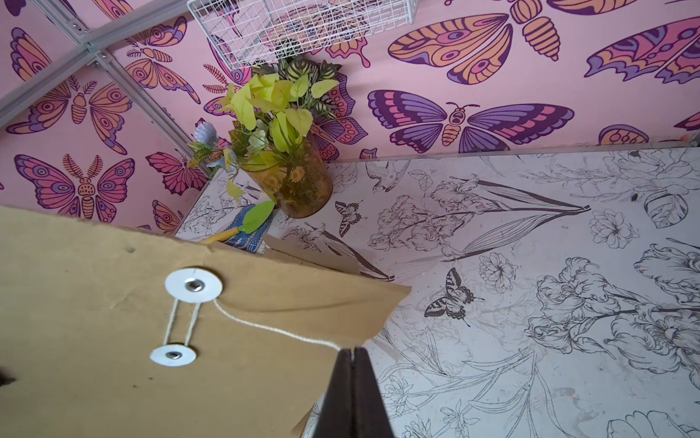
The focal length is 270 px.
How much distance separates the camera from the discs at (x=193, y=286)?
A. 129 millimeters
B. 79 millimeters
A.
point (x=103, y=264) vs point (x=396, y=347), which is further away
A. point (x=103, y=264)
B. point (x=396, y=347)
B.
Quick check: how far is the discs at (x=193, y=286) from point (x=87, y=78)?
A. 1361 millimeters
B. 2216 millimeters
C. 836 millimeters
C.
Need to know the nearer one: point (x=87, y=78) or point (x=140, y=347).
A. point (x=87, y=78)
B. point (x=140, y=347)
B.
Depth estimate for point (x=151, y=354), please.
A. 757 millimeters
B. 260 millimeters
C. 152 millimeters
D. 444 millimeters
C.
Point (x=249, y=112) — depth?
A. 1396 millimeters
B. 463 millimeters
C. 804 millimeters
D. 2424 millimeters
B.
